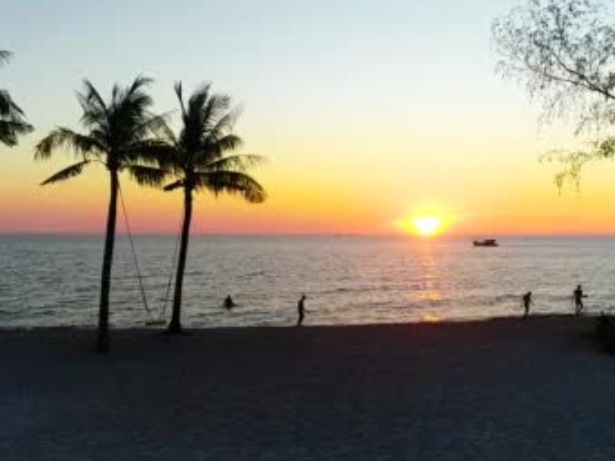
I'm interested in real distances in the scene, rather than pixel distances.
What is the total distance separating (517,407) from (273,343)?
41.1 feet

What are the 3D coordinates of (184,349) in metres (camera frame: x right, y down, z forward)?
(-4.20, 4.05, 25.55)

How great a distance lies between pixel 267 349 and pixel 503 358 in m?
7.55

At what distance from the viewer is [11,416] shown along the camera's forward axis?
14631 mm

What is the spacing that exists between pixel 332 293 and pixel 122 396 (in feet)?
193

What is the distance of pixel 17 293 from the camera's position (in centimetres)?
6889

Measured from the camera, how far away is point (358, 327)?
3242 centimetres

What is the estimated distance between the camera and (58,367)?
2145 centimetres

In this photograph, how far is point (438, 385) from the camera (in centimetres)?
1827

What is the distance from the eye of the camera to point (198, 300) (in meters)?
63.6

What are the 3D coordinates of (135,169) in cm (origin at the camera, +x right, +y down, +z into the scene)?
(-577, -204, 2503)

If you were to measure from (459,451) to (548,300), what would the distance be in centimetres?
6034

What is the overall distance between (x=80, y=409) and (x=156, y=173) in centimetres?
1175

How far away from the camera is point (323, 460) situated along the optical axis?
11.6 meters

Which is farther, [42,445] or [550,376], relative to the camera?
[550,376]

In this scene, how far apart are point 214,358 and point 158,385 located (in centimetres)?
513

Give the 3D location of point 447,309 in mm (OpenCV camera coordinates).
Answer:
(10549, 6030, 59276)

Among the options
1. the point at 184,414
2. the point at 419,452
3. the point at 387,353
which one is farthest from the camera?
the point at 387,353

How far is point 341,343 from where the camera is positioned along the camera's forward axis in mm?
26798

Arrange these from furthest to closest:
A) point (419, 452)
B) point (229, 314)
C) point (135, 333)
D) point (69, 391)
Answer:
point (229, 314)
point (135, 333)
point (69, 391)
point (419, 452)

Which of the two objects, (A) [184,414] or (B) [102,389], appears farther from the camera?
(B) [102,389]

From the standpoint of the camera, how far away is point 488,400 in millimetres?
16545

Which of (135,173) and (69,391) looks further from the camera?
(135,173)
